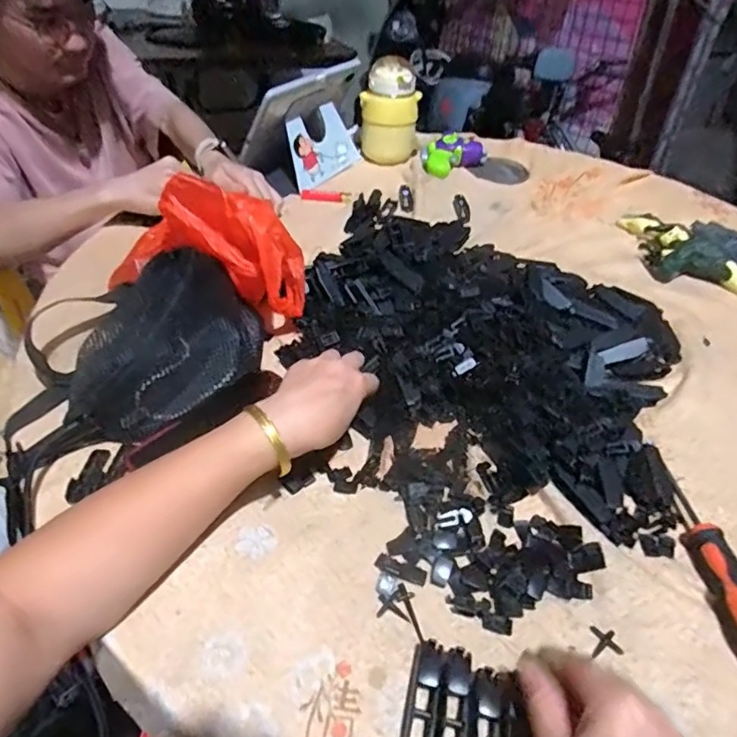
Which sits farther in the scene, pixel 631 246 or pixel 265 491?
pixel 631 246

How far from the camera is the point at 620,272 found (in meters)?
0.713

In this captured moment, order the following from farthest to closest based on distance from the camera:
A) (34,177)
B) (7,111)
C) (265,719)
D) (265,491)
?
1. (34,177)
2. (7,111)
3. (265,491)
4. (265,719)

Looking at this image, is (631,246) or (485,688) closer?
(485,688)

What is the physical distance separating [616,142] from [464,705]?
7.940 feet

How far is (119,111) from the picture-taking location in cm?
91.6

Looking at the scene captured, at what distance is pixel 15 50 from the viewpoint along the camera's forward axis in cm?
74.1

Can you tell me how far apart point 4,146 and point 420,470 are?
900 millimetres

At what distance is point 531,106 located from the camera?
1.996 meters

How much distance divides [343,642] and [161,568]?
5.22 inches

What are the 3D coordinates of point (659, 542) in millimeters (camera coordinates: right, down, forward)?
(236, 141, 420)

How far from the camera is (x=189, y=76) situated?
74.18 inches

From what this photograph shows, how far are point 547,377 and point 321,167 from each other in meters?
0.576

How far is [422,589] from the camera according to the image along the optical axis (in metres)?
0.382

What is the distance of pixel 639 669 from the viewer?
0.348m

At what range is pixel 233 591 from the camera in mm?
372

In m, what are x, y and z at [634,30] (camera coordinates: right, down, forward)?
(0.993, -1.263, 1.936)

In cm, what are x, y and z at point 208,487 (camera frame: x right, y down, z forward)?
(-11.1, 8.3, 35.9)

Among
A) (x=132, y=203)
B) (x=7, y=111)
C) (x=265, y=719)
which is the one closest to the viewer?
(x=265, y=719)

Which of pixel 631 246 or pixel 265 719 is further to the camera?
pixel 631 246

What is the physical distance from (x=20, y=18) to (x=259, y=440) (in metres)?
0.747

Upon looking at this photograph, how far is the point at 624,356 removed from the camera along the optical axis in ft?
1.823

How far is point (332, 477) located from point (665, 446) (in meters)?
0.321
